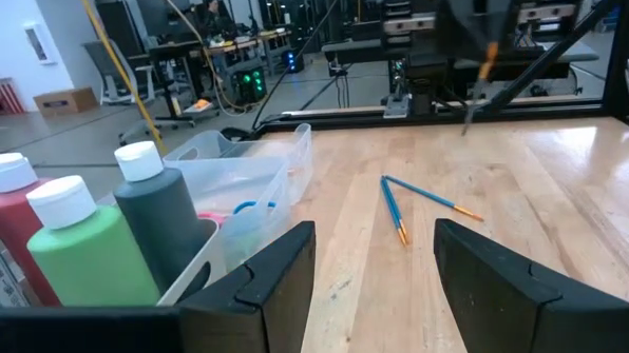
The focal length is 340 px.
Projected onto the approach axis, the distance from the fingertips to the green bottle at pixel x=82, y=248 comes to 0.070 meters.
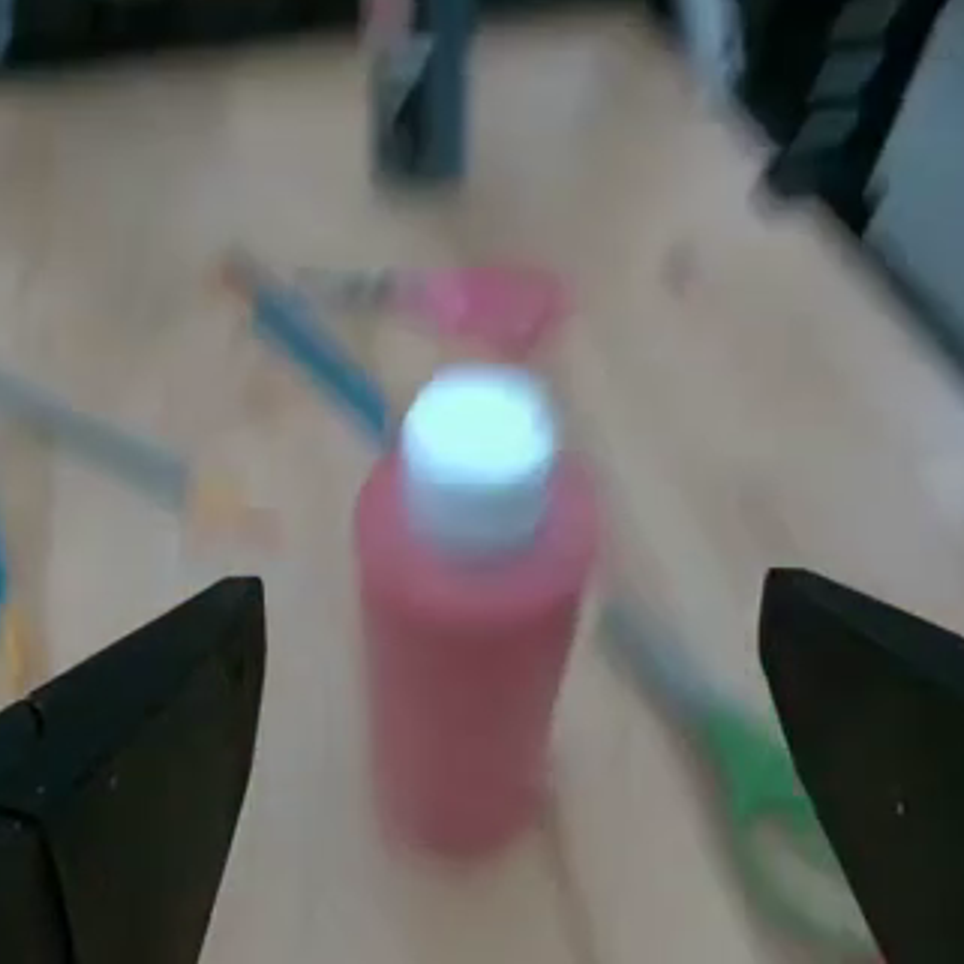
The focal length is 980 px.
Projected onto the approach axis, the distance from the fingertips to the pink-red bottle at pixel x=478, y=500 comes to 0.063 meters.
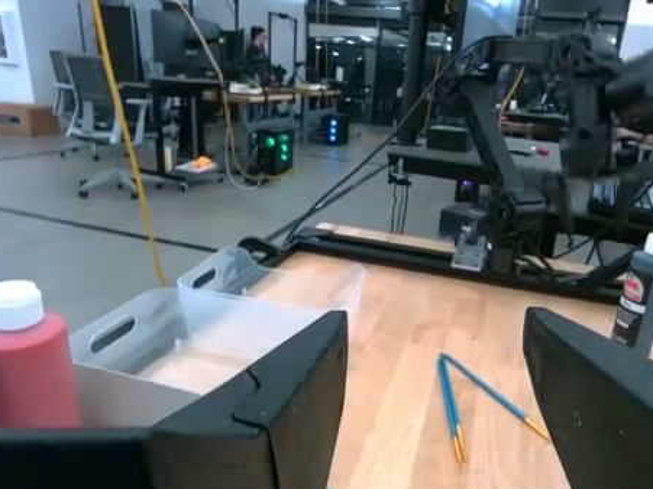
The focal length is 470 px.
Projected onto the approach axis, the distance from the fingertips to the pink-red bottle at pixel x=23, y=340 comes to 0.159 meters.
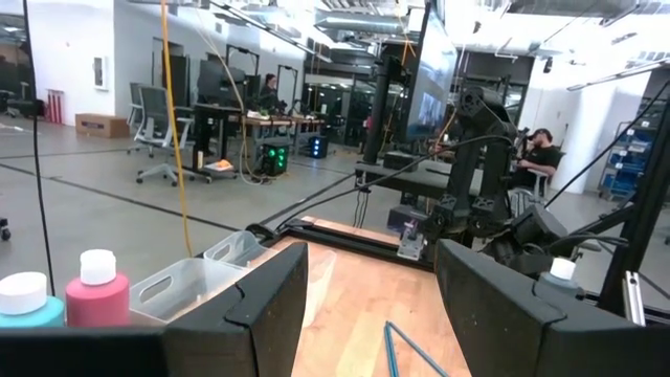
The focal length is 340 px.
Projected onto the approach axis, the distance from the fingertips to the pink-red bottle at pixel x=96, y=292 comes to 0.161 meters.
